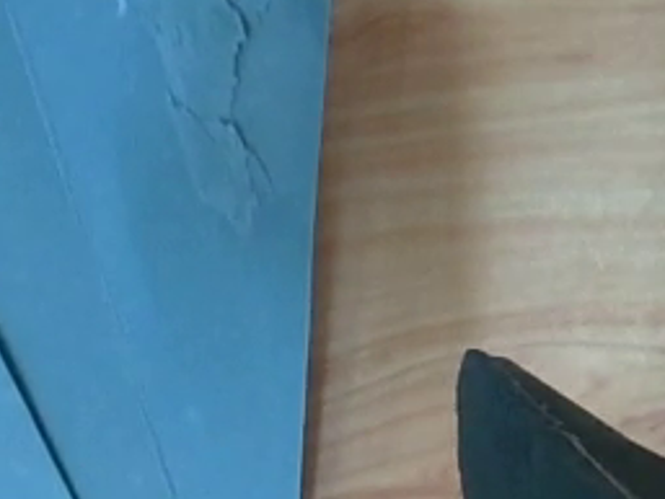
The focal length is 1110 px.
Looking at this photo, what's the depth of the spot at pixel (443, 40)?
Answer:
19.6 centimetres
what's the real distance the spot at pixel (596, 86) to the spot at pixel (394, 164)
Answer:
3.7 centimetres
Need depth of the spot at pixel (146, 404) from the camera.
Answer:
20.7 centimetres
